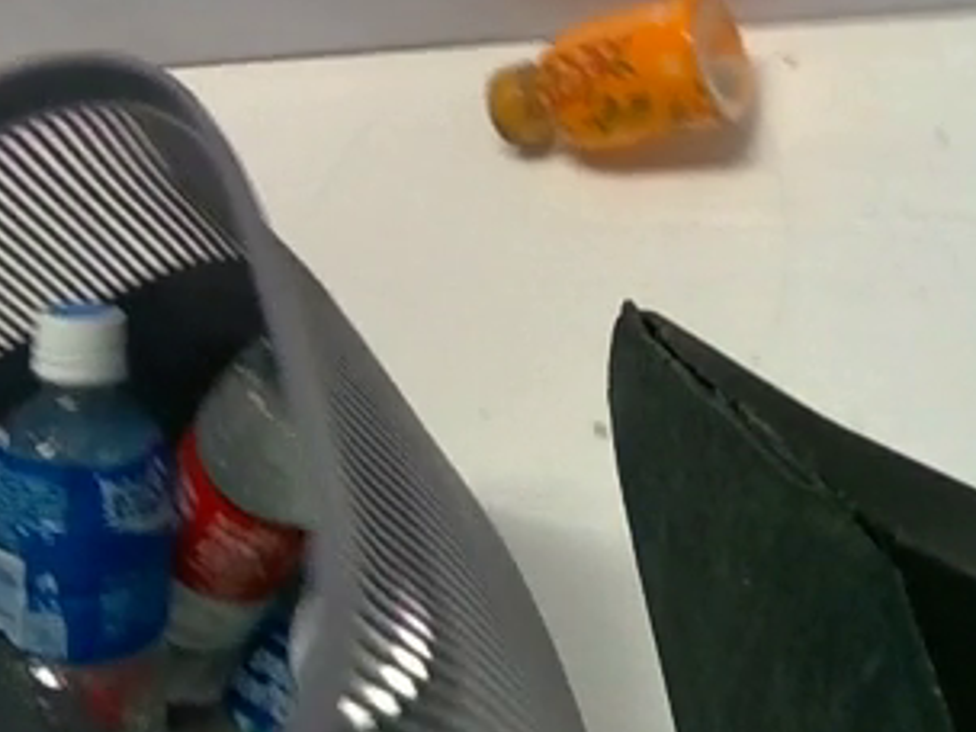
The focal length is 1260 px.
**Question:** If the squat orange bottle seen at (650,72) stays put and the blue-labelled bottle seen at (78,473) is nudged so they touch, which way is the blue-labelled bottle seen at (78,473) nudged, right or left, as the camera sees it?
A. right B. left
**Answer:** A

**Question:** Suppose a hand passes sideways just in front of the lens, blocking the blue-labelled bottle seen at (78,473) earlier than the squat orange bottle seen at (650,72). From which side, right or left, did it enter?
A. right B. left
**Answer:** B

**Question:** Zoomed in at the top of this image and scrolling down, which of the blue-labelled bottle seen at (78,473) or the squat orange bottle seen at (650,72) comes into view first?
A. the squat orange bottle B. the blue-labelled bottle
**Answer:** A

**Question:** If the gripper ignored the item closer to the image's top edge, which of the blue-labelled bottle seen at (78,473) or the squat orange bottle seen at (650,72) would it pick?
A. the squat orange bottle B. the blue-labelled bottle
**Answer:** B

